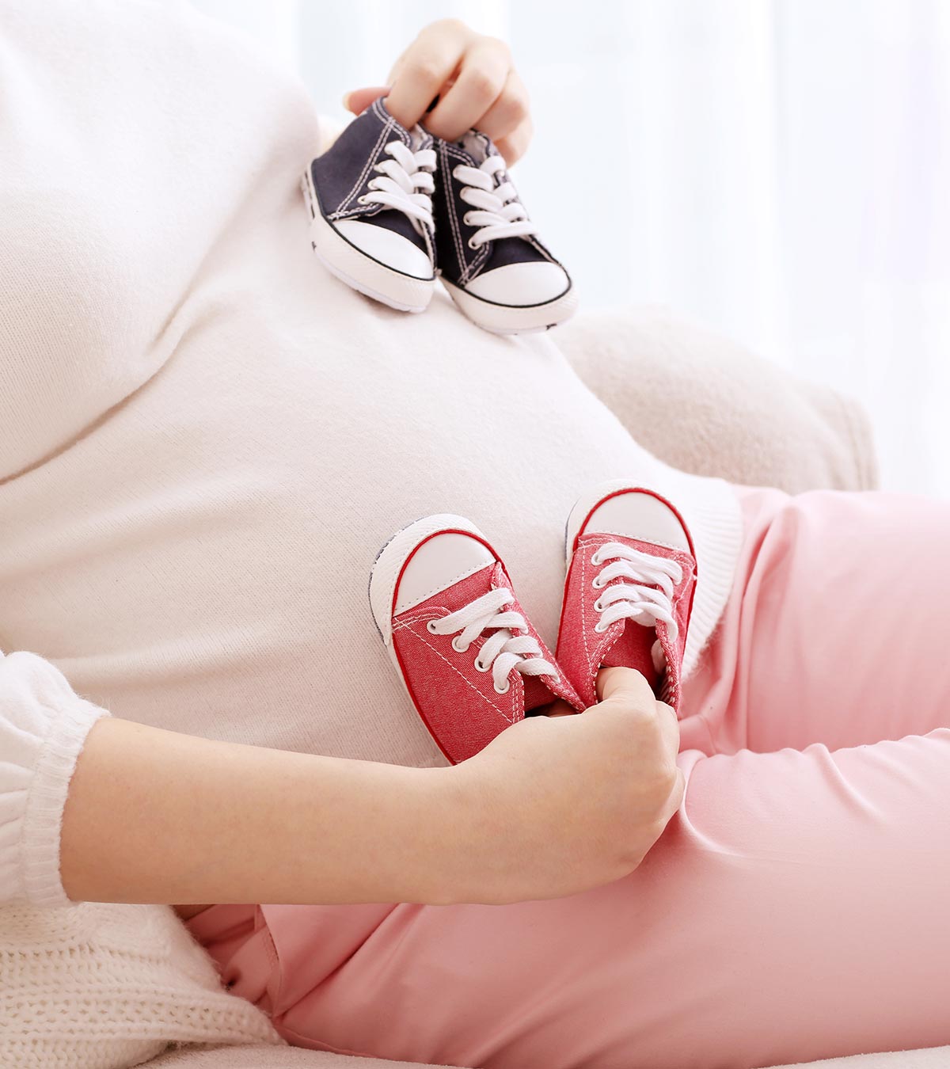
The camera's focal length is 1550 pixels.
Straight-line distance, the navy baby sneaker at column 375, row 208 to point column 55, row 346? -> 14.9 centimeters
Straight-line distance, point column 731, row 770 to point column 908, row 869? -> 7.4 centimeters
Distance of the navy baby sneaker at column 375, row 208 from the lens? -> 63.5 centimeters
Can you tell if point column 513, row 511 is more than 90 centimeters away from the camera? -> no
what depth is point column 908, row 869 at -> 51.7 centimeters
